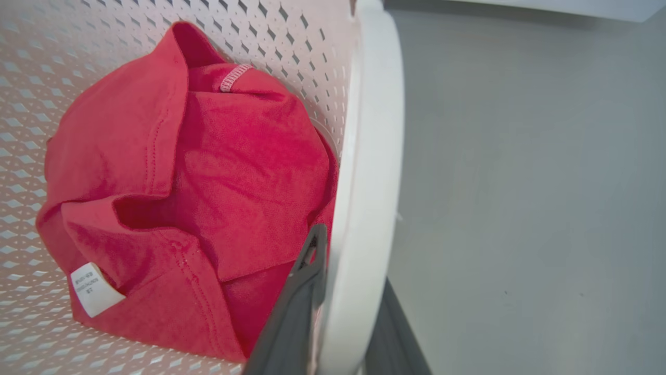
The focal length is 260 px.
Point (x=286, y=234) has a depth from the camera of 6 inches.
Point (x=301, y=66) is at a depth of 6 inches.
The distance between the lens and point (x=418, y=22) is 8 inches.
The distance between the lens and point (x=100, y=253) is 6 inches.
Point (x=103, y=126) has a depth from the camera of 6 inches.
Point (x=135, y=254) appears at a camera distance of 6 inches.
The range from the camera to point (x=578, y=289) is 7 inches.
